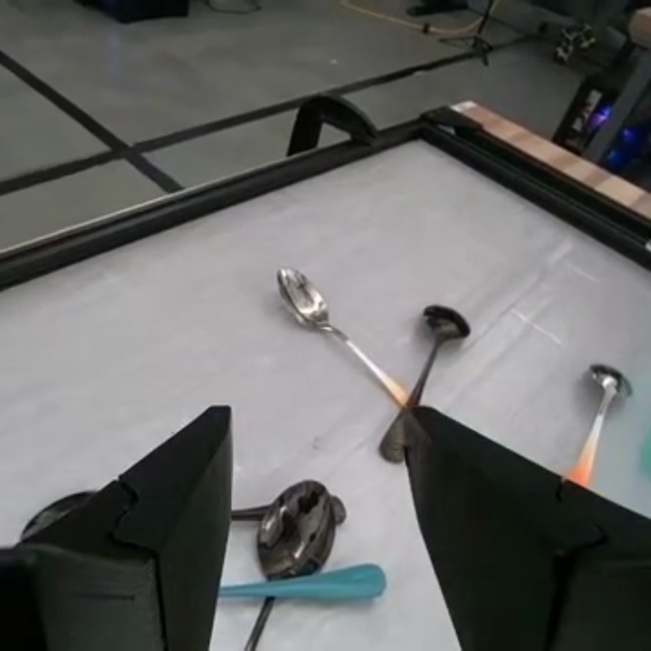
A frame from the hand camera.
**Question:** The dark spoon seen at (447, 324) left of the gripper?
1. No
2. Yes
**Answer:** 1.

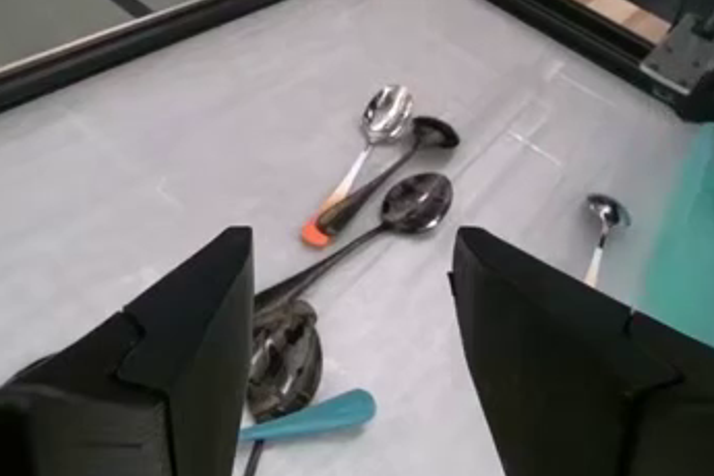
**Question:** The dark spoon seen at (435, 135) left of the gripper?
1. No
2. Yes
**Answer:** 1.

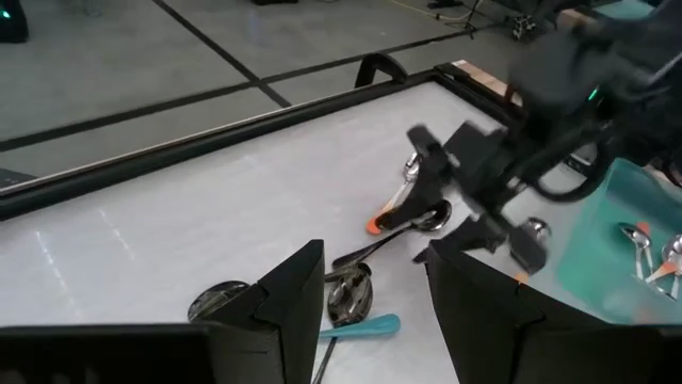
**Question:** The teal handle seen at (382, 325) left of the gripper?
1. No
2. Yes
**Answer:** 1.

